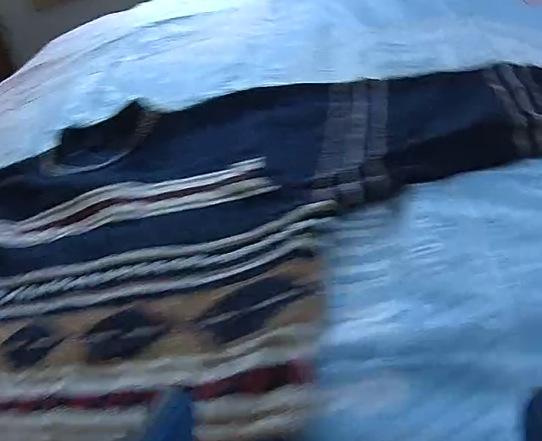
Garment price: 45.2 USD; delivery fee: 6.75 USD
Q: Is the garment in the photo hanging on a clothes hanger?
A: No, the garment is lying spread out on light blue fabric.
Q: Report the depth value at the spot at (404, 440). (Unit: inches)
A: 6.6 inches
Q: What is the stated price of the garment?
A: The stated price of the garment is 45.2 USD.
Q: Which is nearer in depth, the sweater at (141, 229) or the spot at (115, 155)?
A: The sweater at (141, 229)
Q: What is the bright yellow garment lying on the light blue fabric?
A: The garment is a sweater, but it is mainly navy blue rather than bright yellow.
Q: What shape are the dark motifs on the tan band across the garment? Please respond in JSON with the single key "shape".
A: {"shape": "diamond"}
